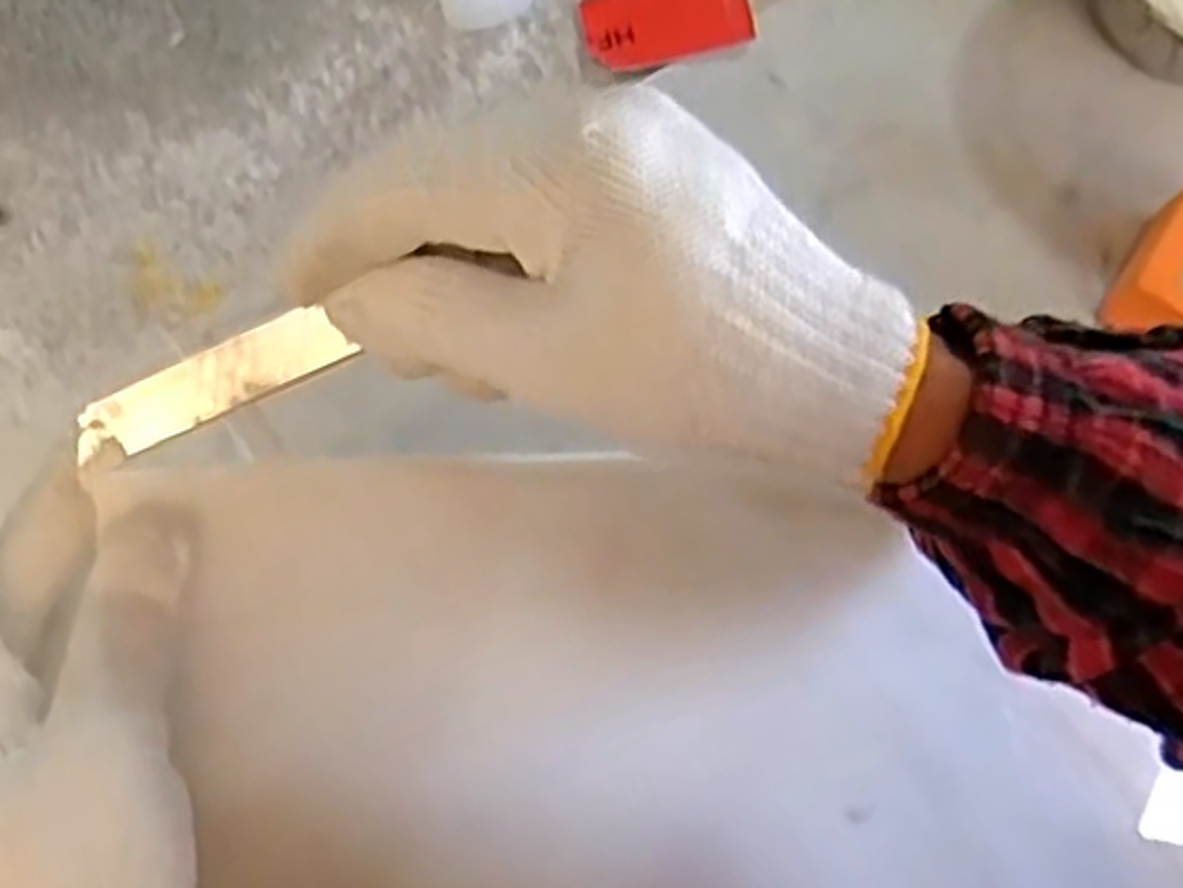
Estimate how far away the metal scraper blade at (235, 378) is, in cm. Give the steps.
Endpoints: (76, 446), (336, 327)
Real size ~ 7.3 cm
Apparent size = sqrt((336 - 76)**2 + (446 - 327)**2) = 286 px
Focal length ~ 1250 px
Depth = focal length * real size / apparent size = 1250 * 7.3 / 286 = 31.9 cm
